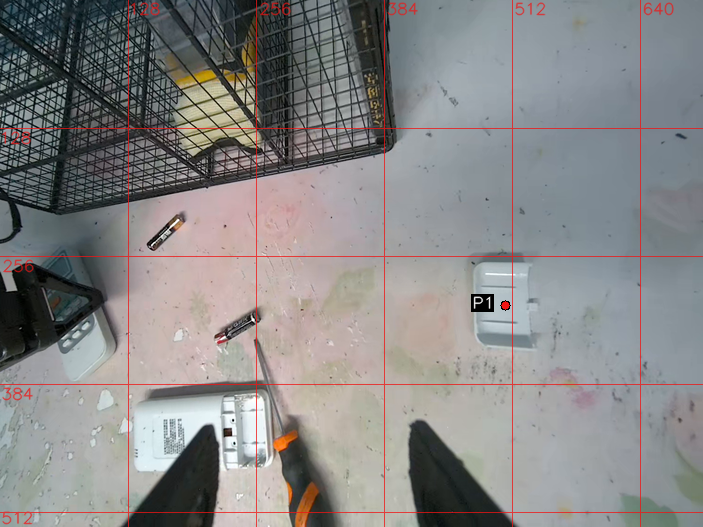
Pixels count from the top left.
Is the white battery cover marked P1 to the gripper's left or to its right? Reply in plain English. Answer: Horizontally, the white battery cover marked P1 is offset from the gripper to the right.
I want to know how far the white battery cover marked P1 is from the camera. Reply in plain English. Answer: The estimated depth of the white battery cover marked P1 from the camera is 225 millimeters.
